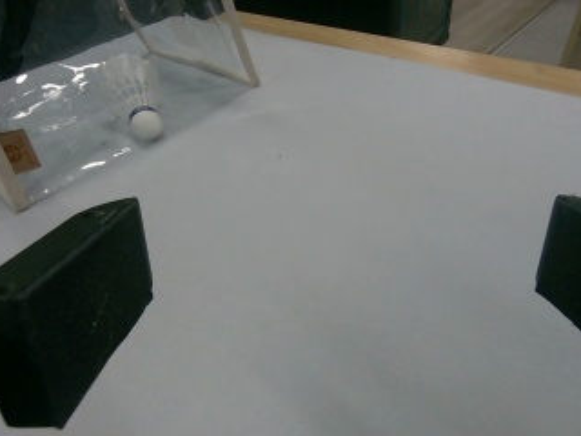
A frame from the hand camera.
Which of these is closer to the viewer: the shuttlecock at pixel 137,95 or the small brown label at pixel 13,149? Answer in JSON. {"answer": "small brown label"}
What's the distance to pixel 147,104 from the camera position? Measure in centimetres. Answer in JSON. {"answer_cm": 36.3}
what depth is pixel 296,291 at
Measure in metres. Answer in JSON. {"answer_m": 0.225}
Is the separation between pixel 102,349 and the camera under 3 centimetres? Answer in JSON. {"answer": false}
